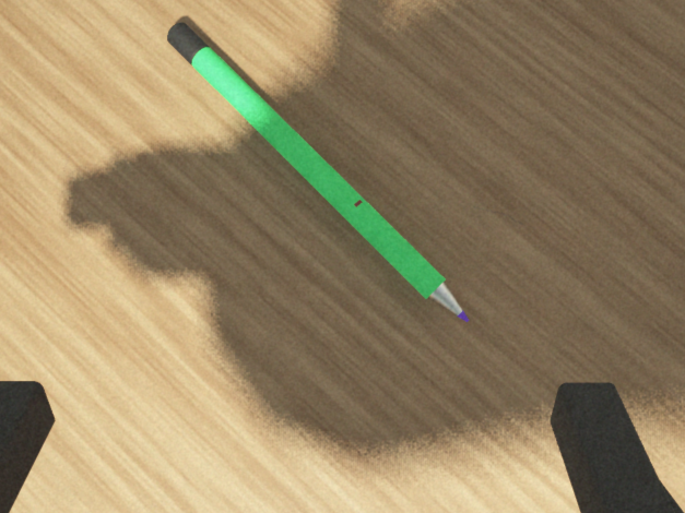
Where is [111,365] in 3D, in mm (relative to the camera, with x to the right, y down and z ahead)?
(-72, 34, 199)

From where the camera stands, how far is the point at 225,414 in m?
0.196

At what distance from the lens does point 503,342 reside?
0.197m

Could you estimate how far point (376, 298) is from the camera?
0.200 meters

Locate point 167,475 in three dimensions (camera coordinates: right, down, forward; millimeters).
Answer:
(-53, 66, 194)

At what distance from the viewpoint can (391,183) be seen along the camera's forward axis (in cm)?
20.6

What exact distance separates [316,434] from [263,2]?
0.146 meters

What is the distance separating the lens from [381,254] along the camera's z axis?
0.651 feet

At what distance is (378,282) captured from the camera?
20.1 centimetres

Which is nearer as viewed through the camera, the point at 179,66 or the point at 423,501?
the point at 423,501

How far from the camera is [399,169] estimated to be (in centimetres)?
20.7

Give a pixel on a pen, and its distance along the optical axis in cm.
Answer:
[315, 169], 19.9 cm

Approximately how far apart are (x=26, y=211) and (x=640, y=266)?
0.199 metres

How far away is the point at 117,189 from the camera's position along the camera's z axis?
20.9cm

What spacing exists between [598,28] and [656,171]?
53 mm

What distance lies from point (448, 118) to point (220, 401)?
11.7cm
